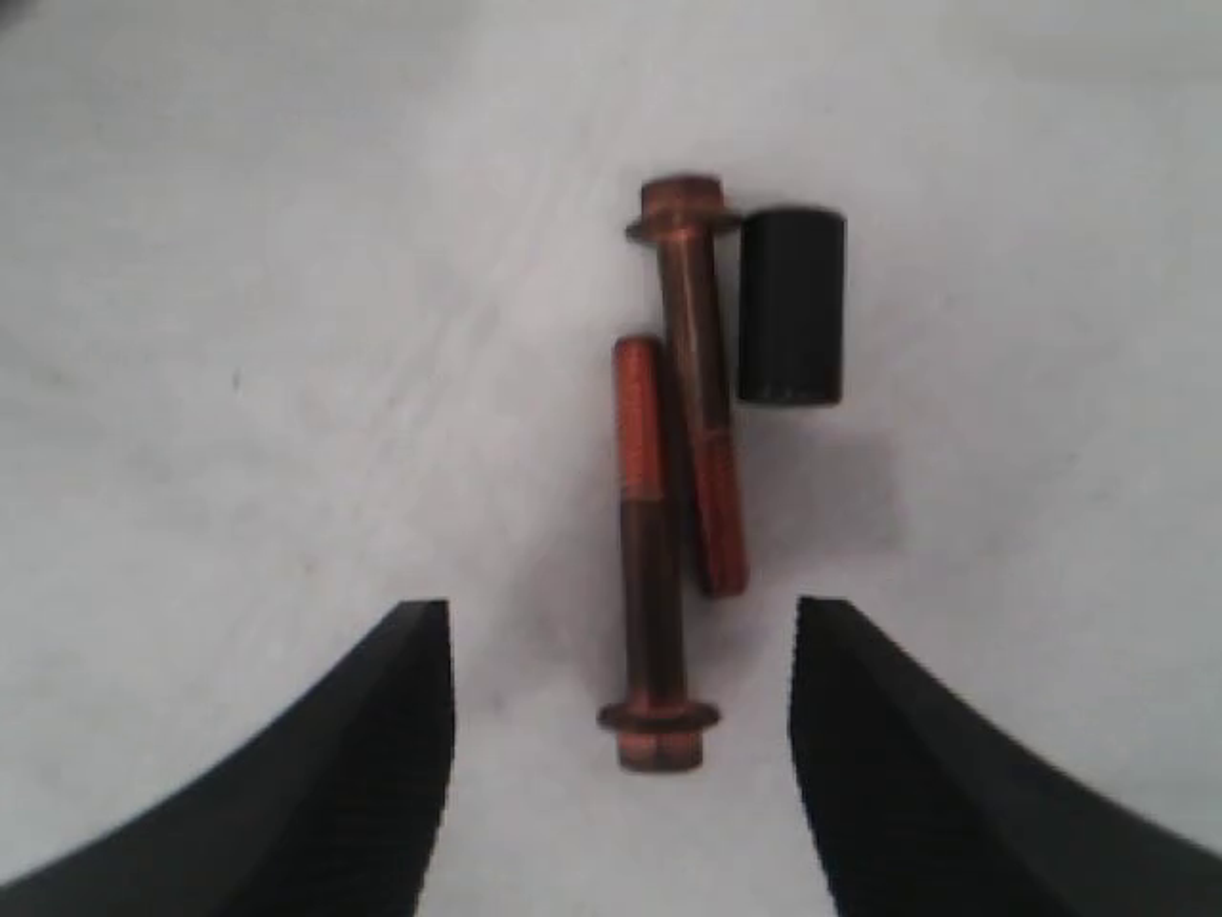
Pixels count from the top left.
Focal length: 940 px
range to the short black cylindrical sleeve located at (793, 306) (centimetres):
15.7
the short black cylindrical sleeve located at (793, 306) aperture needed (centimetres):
1.7
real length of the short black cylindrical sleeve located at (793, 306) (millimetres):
33
